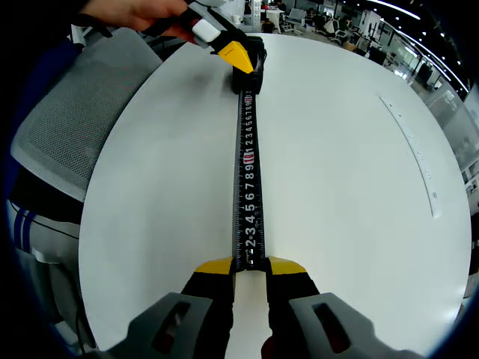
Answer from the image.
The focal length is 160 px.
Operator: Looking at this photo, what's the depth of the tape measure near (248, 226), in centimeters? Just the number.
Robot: 12.3
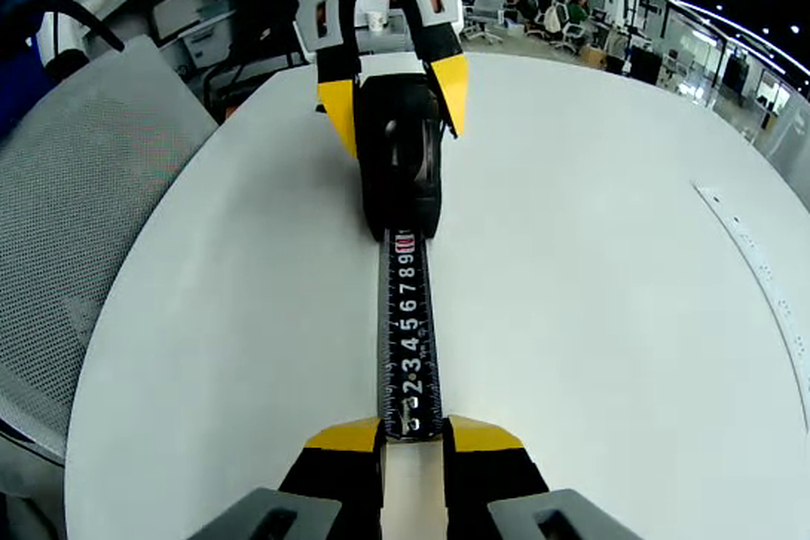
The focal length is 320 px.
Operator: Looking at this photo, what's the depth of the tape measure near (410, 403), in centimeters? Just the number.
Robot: 11.4
